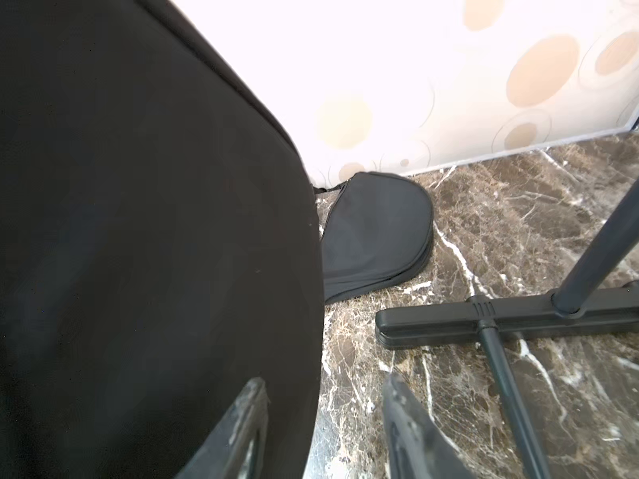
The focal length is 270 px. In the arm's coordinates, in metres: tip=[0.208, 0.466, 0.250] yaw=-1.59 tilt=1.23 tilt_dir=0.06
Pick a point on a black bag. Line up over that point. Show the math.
Black bag: at (377, 236)
Going straight down, the gripper lands at: (372, 466)
Offset right in the image ~ 0.038 m
Offset up in the image ~ 0.253 m
Image right, in the arm's axes = (cos(yaw), sin(yaw)) = (cos(-1.59), sin(-1.59)) = (-0.019, -1.000)
Image up, in the arm's axes = (-sin(yaw), cos(yaw)) = (1.000, -0.019)
Move = offset right * image right + offset up * image up = 0.038 * (-0.019, -1.000) + 0.253 * (1.000, -0.019) = (0.252, -0.043) m
Goal = tip + move = (0.208, 0.466) + (0.252, -0.043) = (0.460, 0.423) m
Length of the move = sqrt(0.252**2 + (-0.043)**2) = 0.256 m
Lined up before moving (within 0.02 m)? 0.256 >= 0.02, so no
